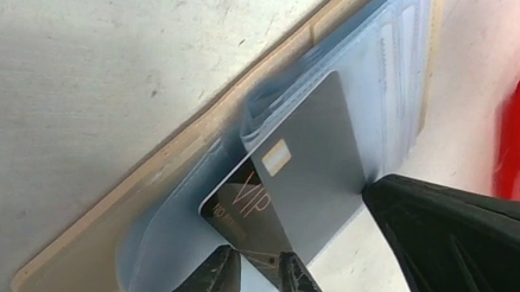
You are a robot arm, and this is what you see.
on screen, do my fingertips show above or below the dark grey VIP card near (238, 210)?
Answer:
below
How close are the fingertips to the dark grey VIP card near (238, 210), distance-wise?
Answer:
1.6 cm
